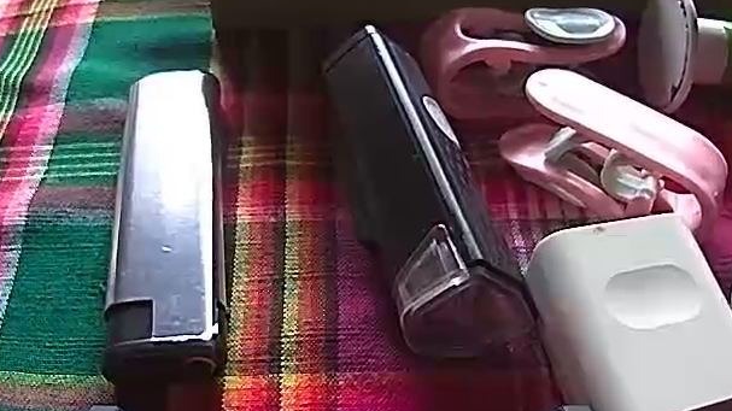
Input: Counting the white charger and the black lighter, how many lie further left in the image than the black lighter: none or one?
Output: none
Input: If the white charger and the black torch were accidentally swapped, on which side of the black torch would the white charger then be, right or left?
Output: left
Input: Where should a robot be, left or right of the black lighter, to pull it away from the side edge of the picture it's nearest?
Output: right
